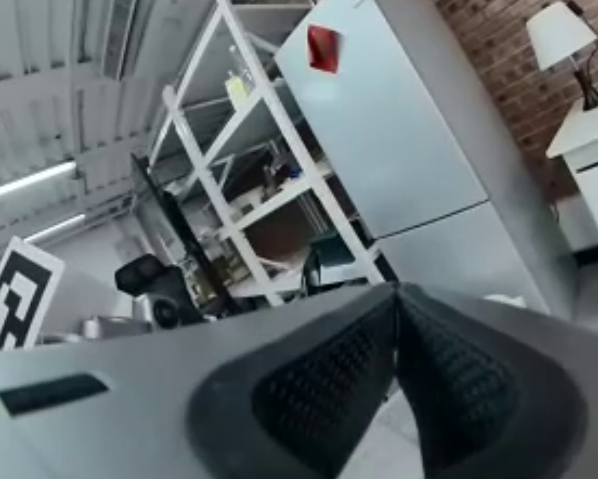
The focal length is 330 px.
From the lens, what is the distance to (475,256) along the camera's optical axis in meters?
1.002

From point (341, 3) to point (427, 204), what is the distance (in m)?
0.737

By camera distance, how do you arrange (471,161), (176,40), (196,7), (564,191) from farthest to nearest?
(176,40) → (196,7) → (564,191) → (471,161)

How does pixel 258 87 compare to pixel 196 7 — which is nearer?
pixel 258 87

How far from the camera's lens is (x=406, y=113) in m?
0.909

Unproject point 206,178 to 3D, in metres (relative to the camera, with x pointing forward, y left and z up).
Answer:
(2.108, 0.587, 0.358)

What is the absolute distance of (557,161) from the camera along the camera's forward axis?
111.0 centimetres

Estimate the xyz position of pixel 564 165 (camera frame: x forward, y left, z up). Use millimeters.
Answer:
(1100, -1137, 249)

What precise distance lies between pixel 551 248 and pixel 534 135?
1.662 ft

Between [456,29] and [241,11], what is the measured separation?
1035mm

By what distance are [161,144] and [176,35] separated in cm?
90.1

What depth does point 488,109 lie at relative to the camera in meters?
1.083

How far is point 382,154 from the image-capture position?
1.061 m

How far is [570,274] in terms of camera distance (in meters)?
1.133

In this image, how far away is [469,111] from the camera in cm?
95.9

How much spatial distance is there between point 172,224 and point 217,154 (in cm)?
53.1

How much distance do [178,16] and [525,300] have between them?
110.39 inches

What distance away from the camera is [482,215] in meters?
0.905

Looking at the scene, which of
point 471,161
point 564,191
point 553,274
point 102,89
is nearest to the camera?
point 471,161

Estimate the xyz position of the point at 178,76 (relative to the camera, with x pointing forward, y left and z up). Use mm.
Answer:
(3184, 1337, 1583)

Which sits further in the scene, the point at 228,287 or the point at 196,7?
the point at 228,287

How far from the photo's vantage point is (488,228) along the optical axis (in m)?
0.912

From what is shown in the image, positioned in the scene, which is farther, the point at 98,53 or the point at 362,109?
the point at 98,53
